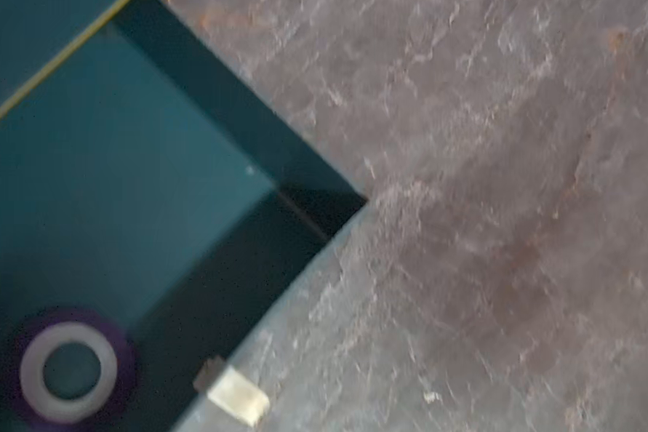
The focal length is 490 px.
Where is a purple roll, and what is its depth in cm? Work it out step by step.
Pixel: (62, 326)
Edges: (11, 355), (132, 389)
Span in pixels = √((132 - 11)² + (389 - 355)²) = 126 px
True span ≈ 5.4 cm
Distance from the camera = focal length × true span / span in pixels = 490 × 5.4 / 126 = 21.0 cm
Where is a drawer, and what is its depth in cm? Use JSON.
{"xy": [140, 201], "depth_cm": 24.3}
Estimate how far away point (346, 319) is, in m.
0.257
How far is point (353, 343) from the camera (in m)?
0.255
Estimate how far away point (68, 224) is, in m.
0.234
